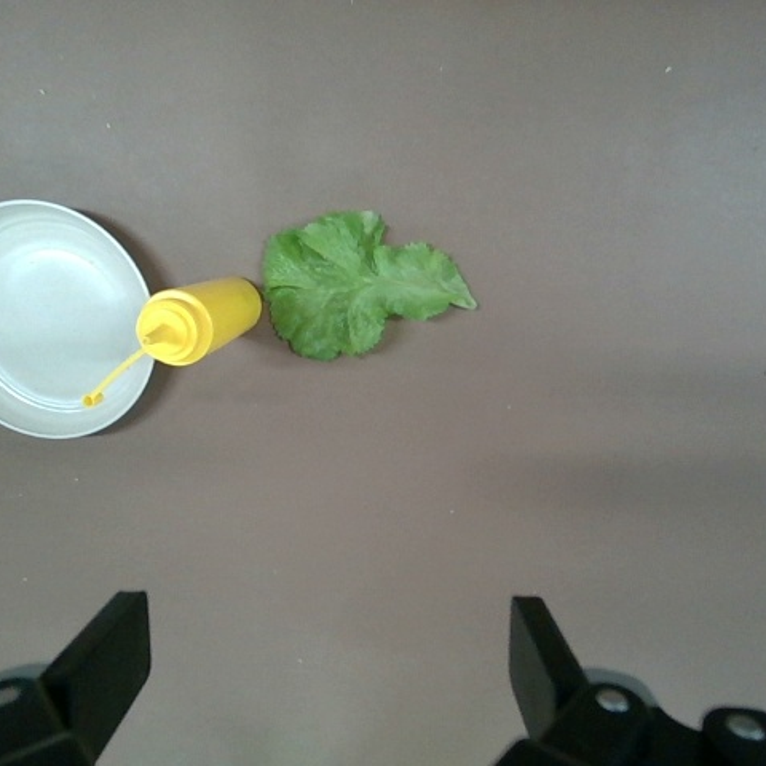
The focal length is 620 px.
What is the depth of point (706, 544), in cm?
53.2
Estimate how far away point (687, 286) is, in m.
0.484
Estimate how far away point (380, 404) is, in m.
0.526
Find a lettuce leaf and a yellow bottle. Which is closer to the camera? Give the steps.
Lettuce leaf: pixel (358, 288), depth ≈ 49.4 cm
Yellow bottle: pixel (200, 319), depth ≈ 38.2 cm
Depths: 38.2 < 49.4
Closer: yellow bottle
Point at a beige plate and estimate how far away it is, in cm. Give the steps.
Location: (29, 319)
Edges: (39, 201), (39, 436)
Apparent size = 436 − 201 = 235 px
Real size ≈ 19.7 cm
Distance = focal length × real size / apparent size = 620 × 19.7 / 235 = 52.0 cm
